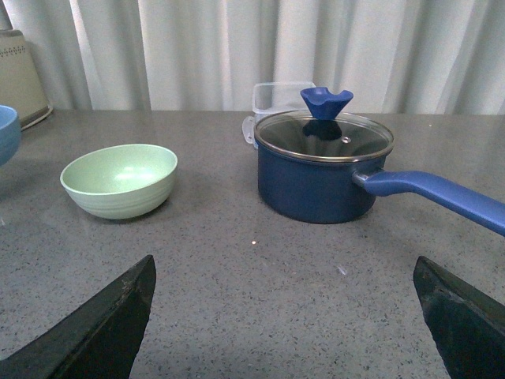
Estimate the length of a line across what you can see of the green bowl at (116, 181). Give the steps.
True size ≈ 11.8 cm
Opposite edges: (65, 190), (175, 174)
Size in the image = sqrt((175 - 65)^2 + (190 - 174)^2) = 111 px
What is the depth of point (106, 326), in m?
0.072
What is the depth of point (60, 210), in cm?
40.3
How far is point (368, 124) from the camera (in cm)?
40.6
